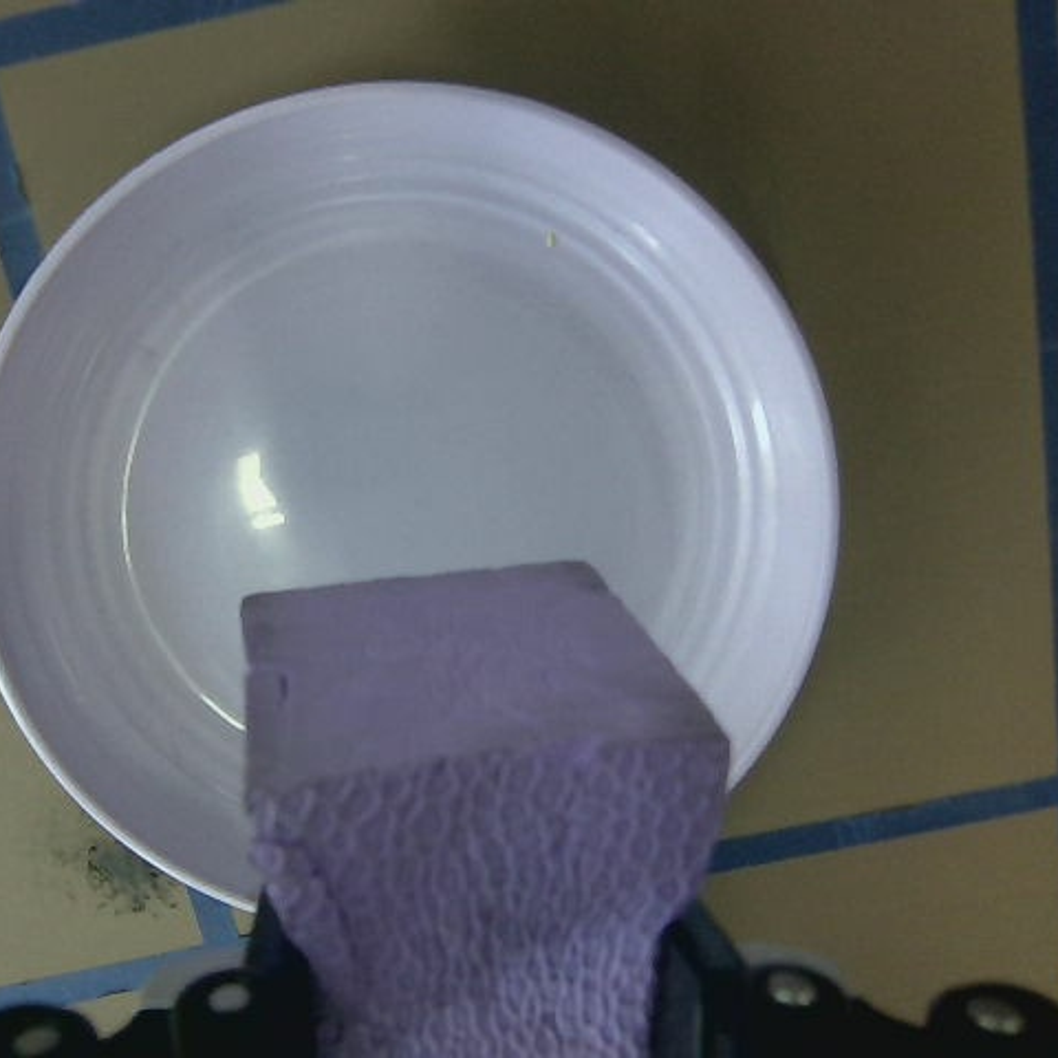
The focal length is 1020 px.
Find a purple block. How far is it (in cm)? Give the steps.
Position in the image: (490, 772)
Endpoints: (255, 818), (722, 806)
Size in pixels = √((722 - 255)² + (818 - 806)²) = 467 px
Actual size ≈ 5.5 cm
Depth = focal length · actual size / size in pixels = 1020 · 5.5 / 467 = 12.0 cm
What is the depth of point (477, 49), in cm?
23.0
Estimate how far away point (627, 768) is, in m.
0.117
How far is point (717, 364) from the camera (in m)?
0.237
